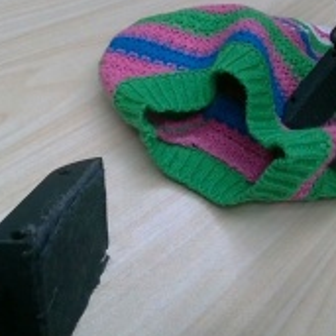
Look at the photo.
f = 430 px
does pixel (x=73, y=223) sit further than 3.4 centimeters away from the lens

yes

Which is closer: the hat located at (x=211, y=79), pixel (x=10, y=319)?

It looks like pixel (x=10, y=319) is nearer.

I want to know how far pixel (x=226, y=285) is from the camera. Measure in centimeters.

About 16.2 centimeters.

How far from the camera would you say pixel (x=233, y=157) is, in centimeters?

Estimated at 19.3 centimeters.

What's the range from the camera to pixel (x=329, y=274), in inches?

Around 6.6 inches.

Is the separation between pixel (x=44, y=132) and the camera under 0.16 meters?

no

